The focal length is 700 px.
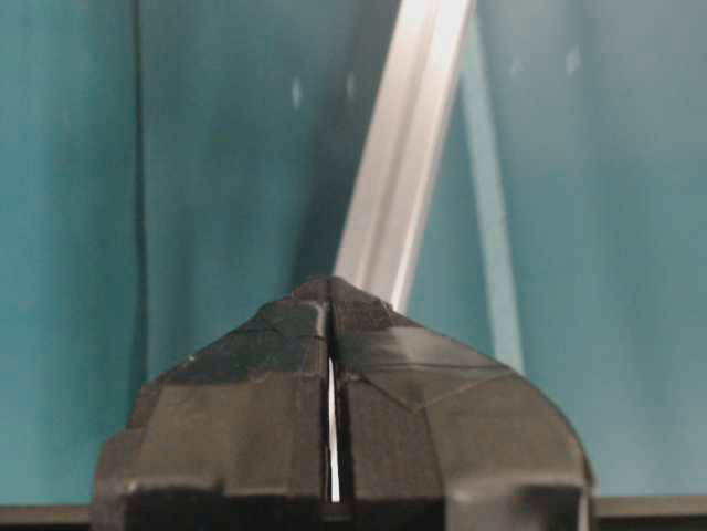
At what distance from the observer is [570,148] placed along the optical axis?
36.2 centimetres

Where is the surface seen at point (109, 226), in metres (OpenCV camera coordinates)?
(-0.128, -0.019, 0.391)

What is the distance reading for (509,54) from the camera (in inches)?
14.65

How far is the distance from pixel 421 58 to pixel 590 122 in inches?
4.40

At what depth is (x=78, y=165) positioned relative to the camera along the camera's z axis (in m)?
0.401

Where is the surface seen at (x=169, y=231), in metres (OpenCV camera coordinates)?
(-0.094, -0.016, 0.385)

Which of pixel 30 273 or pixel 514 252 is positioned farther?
pixel 30 273

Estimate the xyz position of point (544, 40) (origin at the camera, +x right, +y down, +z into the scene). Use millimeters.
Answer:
(108, -116, 371)

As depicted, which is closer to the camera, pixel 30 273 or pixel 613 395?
pixel 613 395

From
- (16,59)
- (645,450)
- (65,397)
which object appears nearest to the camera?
(645,450)

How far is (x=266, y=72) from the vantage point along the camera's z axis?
39.2 cm

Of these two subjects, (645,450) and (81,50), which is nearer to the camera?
(645,450)

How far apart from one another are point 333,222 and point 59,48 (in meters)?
0.198

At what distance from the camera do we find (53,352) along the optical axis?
38.2cm

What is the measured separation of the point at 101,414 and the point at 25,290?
8.3 cm

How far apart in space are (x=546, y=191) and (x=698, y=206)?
0.242 feet

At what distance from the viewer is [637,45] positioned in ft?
1.193

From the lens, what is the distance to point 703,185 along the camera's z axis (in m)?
0.348

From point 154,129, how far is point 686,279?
0.292 metres

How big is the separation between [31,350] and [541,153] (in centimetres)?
29.3

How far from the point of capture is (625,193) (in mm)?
354

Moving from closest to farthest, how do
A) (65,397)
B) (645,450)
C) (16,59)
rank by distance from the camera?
(645,450) → (65,397) → (16,59)

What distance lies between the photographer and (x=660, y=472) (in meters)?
0.328
